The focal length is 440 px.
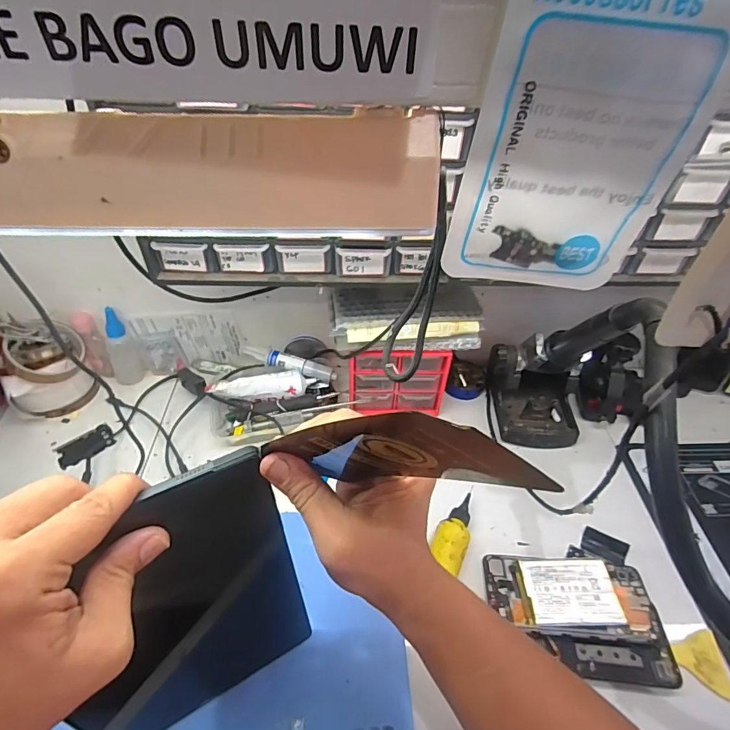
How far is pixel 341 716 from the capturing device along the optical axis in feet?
1.213

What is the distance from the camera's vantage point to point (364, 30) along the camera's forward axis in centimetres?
14.2

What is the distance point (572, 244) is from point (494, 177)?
0.165ft

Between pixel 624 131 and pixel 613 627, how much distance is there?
1.448 ft

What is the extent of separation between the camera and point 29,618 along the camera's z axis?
16.9cm

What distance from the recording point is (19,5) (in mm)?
135

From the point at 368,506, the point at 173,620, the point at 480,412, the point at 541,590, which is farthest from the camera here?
the point at 480,412

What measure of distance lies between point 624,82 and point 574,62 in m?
0.019

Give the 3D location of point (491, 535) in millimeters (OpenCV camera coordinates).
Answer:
(142, 190, 494)

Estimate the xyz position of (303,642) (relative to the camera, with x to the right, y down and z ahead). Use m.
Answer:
(-0.057, 0.254, 0.405)

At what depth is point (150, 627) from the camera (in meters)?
0.478

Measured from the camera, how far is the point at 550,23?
135 mm

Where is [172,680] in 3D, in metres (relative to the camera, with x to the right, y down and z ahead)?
(-0.172, 0.282, 0.395)

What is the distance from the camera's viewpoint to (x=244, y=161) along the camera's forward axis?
0.159m

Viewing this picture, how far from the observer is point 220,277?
422 mm

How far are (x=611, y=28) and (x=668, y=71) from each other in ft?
0.083

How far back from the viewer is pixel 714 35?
0.135m

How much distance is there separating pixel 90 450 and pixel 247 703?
347mm

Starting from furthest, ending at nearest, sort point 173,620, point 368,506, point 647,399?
point 173,620 → point 647,399 → point 368,506

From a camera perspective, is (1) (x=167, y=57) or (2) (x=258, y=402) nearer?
(1) (x=167, y=57)

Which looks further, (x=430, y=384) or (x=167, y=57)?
(x=430, y=384)

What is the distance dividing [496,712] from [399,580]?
3.93 inches

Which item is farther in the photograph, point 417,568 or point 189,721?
point 189,721
